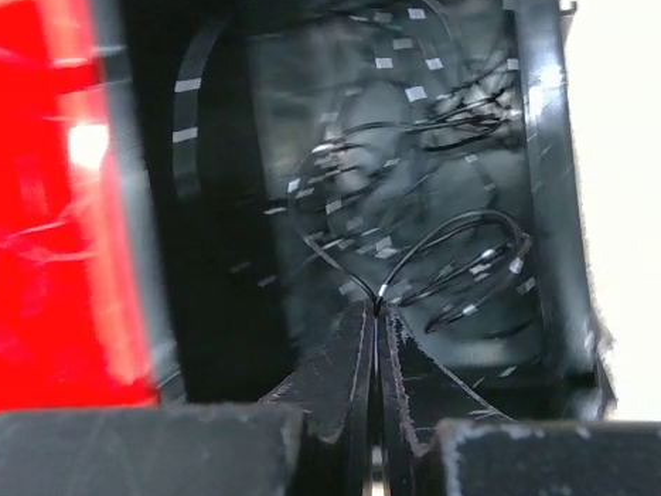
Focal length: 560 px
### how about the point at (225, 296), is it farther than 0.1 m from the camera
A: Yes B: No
A

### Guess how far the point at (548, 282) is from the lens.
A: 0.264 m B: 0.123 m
B

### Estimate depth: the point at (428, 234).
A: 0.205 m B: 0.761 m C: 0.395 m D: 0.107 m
A

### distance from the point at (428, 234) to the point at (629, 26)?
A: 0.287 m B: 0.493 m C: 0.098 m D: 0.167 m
C

